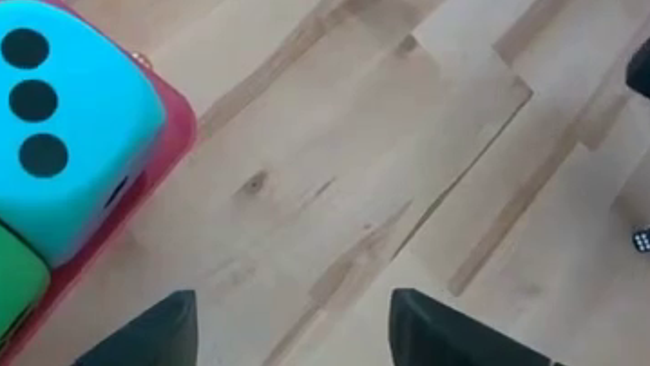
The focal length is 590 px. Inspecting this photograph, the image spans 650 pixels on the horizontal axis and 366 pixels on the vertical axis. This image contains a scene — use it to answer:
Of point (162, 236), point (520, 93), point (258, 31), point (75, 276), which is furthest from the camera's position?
point (520, 93)

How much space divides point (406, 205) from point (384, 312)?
6.5 cm

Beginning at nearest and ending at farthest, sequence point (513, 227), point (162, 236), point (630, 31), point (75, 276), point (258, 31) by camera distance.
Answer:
point (75, 276)
point (162, 236)
point (258, 31)
point (513, 227)
point (630, 31)

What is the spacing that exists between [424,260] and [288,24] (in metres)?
0.161

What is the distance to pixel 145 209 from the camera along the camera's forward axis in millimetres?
289

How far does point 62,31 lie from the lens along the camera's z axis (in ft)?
0.706

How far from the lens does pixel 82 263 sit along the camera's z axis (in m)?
0.264

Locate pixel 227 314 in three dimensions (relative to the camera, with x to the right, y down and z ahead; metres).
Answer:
(-0.050, 0.066, 0.290)

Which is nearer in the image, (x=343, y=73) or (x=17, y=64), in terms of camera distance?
(x=17, y=64)

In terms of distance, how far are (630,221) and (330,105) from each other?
0.223 m

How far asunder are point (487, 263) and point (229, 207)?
0.160m

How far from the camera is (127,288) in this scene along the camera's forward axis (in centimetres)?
27.3

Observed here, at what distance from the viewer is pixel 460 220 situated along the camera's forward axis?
36.4 centimetres

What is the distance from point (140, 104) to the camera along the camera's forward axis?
22.0cm

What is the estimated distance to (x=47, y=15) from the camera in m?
0.215

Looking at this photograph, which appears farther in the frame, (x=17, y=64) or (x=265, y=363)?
(x=265, y=363)

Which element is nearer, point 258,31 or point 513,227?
point 258,31

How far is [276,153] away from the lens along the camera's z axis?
329 mm

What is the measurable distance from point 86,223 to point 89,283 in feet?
0.221

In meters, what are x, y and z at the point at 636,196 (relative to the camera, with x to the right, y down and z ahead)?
(0.209, 0.010, 0.429)

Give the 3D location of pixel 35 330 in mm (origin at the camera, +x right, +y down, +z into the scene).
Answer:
(-131, 67, 248)

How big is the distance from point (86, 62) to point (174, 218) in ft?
0.336

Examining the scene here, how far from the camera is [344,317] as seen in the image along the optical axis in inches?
12.39
